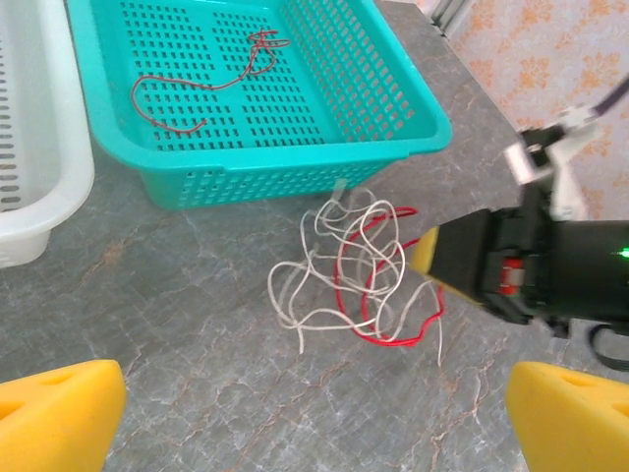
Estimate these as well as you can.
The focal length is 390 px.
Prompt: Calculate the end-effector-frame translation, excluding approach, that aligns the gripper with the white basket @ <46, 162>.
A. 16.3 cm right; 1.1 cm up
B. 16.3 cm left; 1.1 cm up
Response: B. 16.3 cm left; 1.1 cm up

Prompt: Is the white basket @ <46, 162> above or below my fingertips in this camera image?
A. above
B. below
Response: A. above

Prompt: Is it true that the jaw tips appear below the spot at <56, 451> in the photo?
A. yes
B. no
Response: B. no

